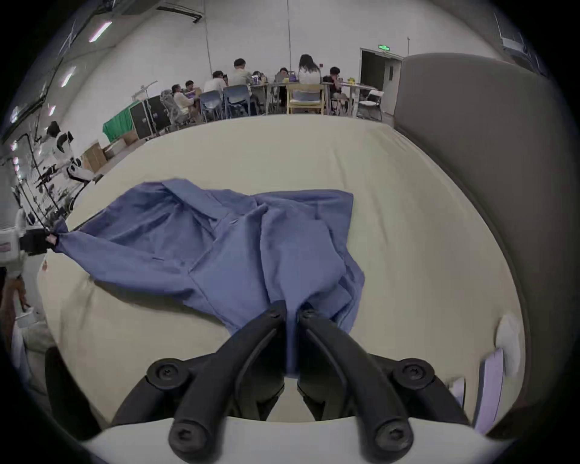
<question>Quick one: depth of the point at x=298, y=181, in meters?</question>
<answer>0.377 meters</answer>
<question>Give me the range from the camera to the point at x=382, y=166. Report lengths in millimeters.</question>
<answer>431 millimeters</answer>
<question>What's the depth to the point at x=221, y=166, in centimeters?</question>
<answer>45.6 centimeters</answer>
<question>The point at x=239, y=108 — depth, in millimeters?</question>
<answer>2616 millimeters</answer>
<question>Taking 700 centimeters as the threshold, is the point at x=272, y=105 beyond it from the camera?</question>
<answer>No</answer>
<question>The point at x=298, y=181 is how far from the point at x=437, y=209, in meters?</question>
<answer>0.343 meters</answer>
